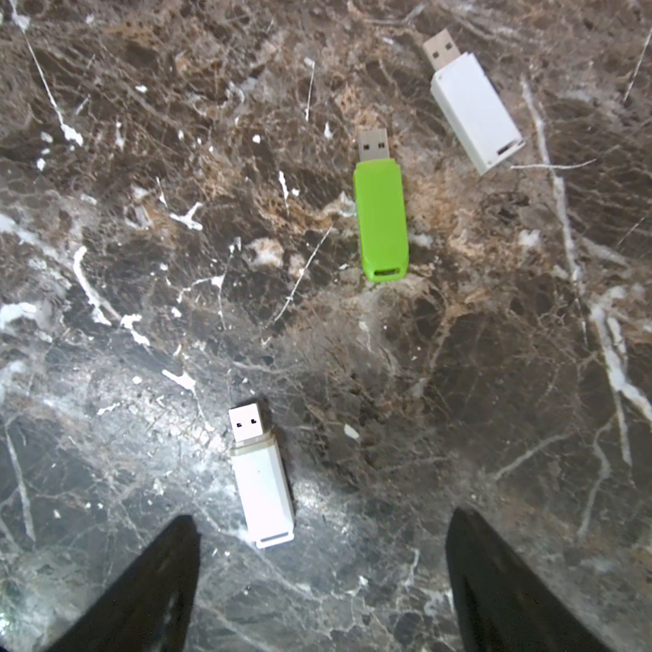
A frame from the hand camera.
Query: What is the Euclidean distance from the gripper fingertips to the green drive seen at (379, 218)? Answer in a sentence.
Result: The gap from the gripper tips to the green drive seen at (379, 218) is around 10.3 centimeters.
Query: What distance separates the white drive seen at (471, 104) from the camera? Answer in a sentence.
Result: The camera's distance to the white drive seen at (471, 104) comes out to 14.3 centimeters.
Query: Where's the white drive seen at (471, 104) relative to the claw, left or right? Answer in a sentence.
Result: With the gripper as reference, the white drive seen at (471, 104) sits to the right.
